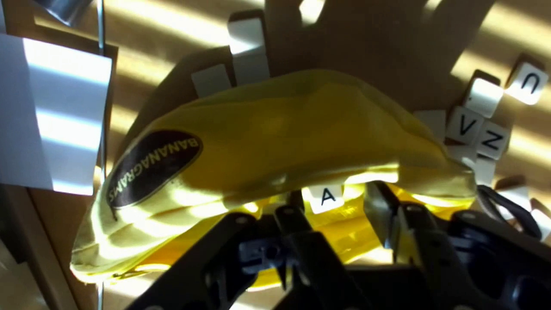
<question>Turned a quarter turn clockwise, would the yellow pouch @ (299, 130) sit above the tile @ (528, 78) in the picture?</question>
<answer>yes</answer>
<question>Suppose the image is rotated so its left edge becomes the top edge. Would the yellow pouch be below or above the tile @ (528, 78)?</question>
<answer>above</answer>
